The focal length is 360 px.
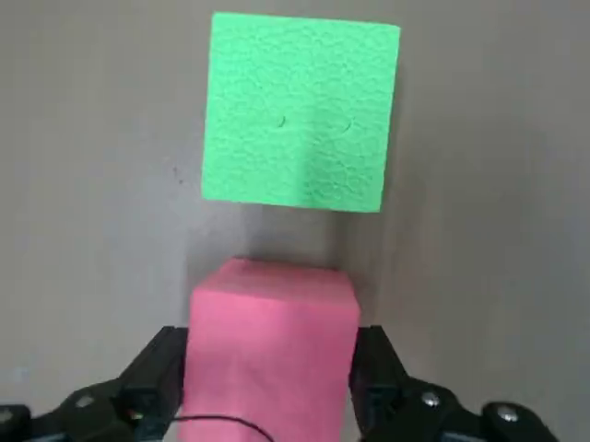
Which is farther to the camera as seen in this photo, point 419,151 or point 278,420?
point 419,151

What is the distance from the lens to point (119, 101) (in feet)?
0.577

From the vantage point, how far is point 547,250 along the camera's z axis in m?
0.176

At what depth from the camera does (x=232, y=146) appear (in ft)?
0.378

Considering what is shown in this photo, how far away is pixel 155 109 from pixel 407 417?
16.8 centimetres

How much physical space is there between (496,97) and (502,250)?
0.074 metres

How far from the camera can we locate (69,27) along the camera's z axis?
0.568ft

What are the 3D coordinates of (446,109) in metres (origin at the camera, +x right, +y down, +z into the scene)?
(0.072, -0.056, 0.171)

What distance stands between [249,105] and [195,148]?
0.237ft

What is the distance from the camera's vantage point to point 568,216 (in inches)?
6.83

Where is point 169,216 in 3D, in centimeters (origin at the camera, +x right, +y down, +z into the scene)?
(-6.5, -0.4, 18.1)

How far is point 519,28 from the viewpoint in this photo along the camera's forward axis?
0.166 meters

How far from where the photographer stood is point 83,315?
0.615 ft

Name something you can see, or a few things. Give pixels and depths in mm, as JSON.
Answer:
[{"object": "pinkish-red foam cube", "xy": [273, 341], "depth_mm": 122}, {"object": "bright-green foam cube", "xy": [300, 116], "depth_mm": 114}]

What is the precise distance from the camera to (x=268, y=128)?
115 mm

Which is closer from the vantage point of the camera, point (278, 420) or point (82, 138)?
point (278, 420)

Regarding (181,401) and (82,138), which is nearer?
(181,401)

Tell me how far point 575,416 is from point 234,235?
19.9 centimetres
